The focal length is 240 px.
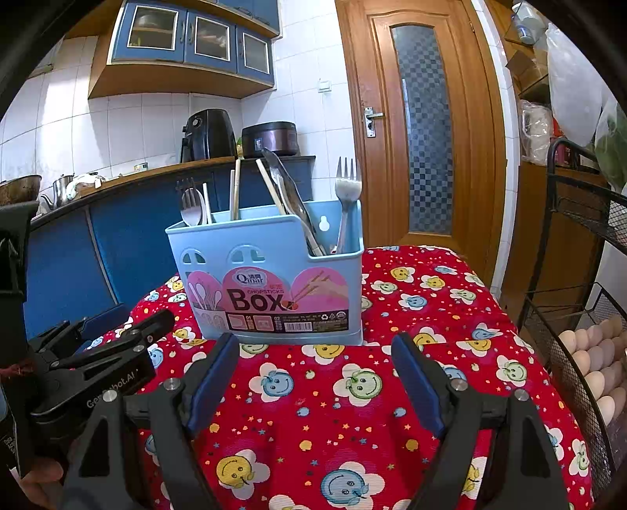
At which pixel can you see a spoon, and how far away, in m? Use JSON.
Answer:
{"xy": [191, 213], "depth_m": 0.241}

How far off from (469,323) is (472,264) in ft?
4.03

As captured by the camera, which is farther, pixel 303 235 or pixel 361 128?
pixel 361 128

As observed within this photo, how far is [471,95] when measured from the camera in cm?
79.8

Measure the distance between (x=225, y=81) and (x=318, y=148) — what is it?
71.2 cm

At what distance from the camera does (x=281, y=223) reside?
0.18 metres

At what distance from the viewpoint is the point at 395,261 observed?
0.39 metres

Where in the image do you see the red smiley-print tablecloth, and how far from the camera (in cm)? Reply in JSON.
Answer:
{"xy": [333, 396], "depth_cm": 17.5}

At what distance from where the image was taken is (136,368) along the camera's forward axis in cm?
9.3

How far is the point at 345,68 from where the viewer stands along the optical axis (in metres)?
1.01

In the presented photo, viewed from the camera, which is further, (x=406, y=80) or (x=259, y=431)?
(x=406, y=80)

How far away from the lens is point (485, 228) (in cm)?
108.4

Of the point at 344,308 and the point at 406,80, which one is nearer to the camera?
the point at 344,308

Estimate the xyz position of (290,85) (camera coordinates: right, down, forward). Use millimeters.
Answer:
(-147, -1183, 1181)

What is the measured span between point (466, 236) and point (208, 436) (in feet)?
4.69

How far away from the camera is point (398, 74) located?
2.974 ft

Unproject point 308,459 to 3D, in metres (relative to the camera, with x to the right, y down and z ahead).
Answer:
(-0.004, 0.127, 0.127)

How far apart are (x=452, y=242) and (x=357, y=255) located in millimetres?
1279

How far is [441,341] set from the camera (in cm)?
22.3
